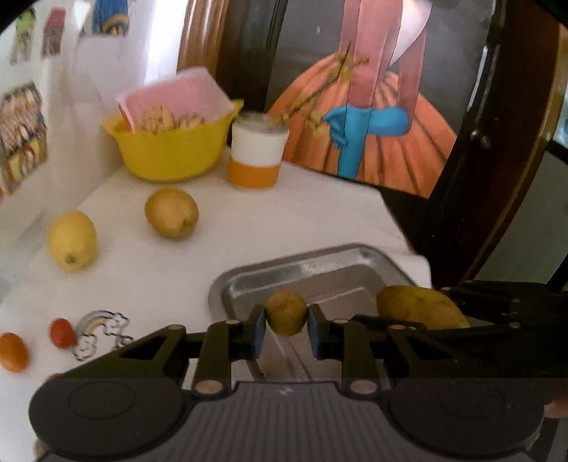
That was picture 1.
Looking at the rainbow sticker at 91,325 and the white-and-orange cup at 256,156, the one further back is the white-and-orange cup.
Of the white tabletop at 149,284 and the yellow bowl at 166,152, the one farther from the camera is the yellow bowl.
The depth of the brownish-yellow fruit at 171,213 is 24.2 centimeters.
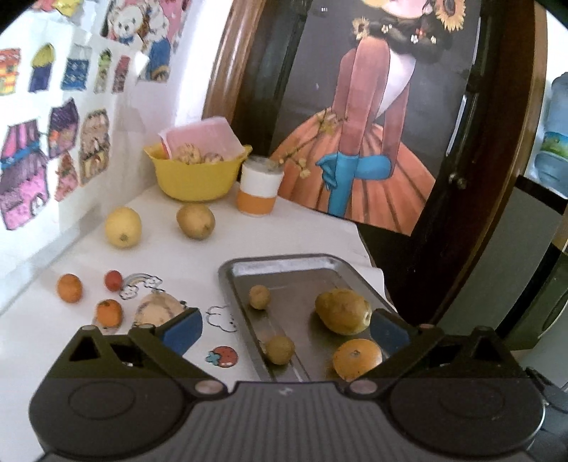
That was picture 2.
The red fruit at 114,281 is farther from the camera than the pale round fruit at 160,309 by 3.7 centimeters.
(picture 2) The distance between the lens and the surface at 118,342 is 7.8 centimeters.
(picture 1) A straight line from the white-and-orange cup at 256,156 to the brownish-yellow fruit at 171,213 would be 15.7 centimeters long.
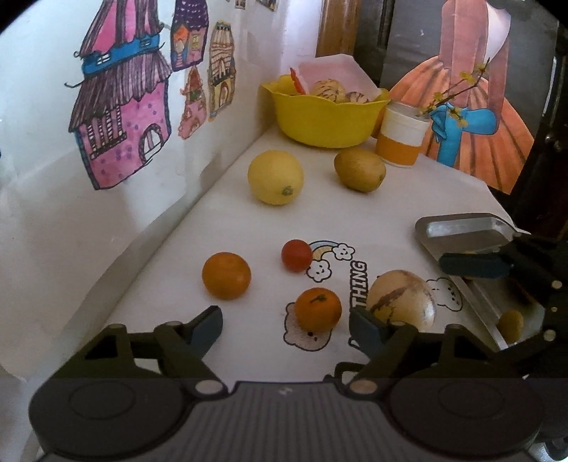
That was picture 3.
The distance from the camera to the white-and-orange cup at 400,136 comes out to 37.3 centimeters.
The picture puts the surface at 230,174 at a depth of 31.0 centimeters.
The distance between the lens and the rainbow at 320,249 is 22.6 centimeters.
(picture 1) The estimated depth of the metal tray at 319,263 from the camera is 27.1 centimeters.
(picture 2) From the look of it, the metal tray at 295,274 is 37.9 centimeters from the camera.
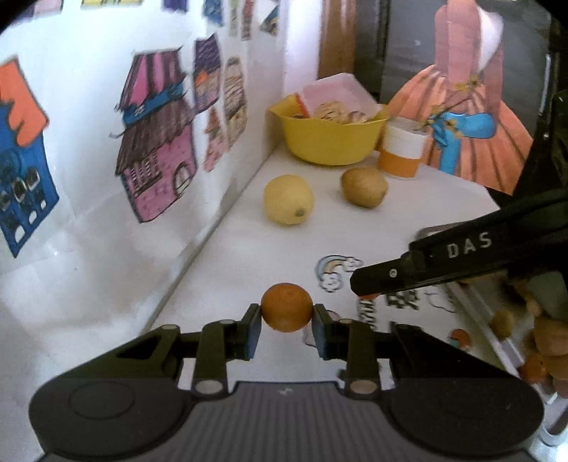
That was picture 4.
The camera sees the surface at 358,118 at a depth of 37.3 centimeters.
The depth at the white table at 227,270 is 24.0 centimeters.
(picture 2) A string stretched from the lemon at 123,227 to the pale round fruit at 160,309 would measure 15.8 centimeters.
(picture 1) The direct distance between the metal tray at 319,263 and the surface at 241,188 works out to 18.4 centimeters.
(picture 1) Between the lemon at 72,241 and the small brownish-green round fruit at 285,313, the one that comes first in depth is the small brownish-green round fruit.
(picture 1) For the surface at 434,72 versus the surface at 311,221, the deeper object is the surface at 434,72.
